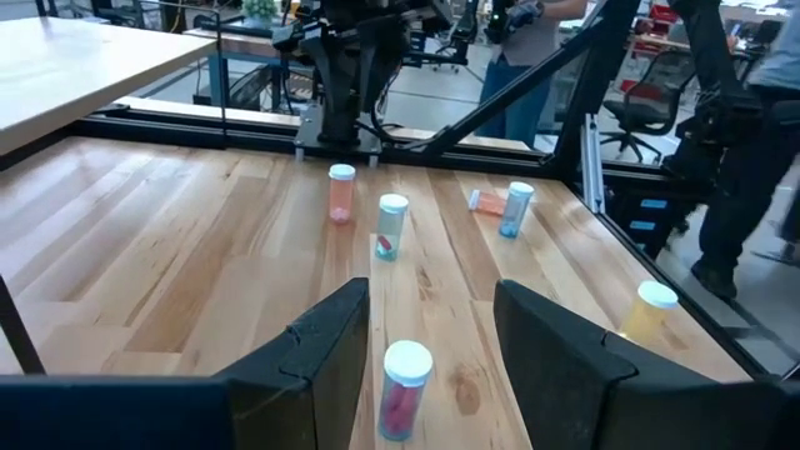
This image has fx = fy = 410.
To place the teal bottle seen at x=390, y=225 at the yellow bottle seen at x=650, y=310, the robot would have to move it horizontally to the right in the image.
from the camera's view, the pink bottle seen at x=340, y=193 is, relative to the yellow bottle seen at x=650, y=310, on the left.
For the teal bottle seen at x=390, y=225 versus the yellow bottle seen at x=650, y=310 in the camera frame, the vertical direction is up.
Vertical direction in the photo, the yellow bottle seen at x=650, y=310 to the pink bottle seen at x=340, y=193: up.
